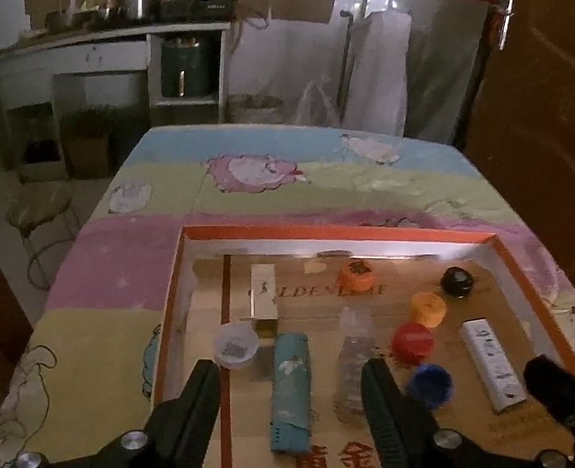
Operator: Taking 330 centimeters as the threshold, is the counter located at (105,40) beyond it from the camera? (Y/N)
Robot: N
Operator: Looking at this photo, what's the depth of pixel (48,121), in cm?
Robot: 155.4 centimeters
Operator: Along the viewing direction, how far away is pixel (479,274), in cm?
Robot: 32.4 centimeters
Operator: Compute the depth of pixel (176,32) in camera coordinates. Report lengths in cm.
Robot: 142.9 centimeters
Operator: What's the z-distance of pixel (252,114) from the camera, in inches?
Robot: 68.2 inches
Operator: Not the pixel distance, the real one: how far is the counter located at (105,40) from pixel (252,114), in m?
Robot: 0.795 meters
